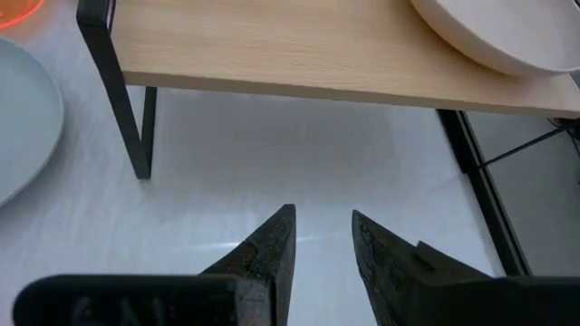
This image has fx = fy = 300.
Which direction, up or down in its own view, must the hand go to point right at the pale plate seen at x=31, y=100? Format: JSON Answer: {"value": "up"}
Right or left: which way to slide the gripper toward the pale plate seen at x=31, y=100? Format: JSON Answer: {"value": "left"}
